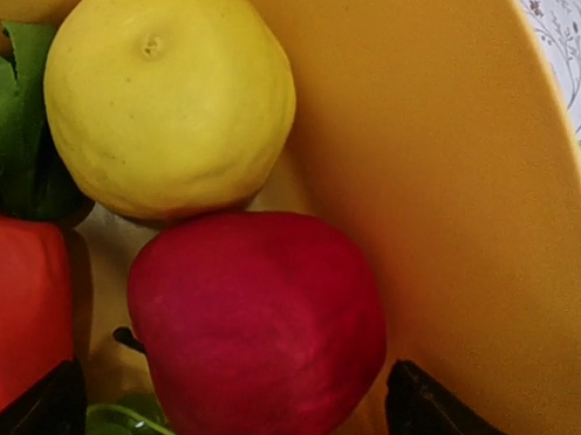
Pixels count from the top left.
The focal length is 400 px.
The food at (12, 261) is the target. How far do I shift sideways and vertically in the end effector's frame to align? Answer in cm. left: 6.4 / up: 2.4
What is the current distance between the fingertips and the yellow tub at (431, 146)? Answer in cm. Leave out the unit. 7.4
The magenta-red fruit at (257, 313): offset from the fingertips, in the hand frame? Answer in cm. right: 0.4 / up: 2.8 / back: 0.1
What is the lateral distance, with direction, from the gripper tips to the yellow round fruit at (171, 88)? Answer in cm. left: 1.4
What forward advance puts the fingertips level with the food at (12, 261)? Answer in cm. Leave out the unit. 1.8
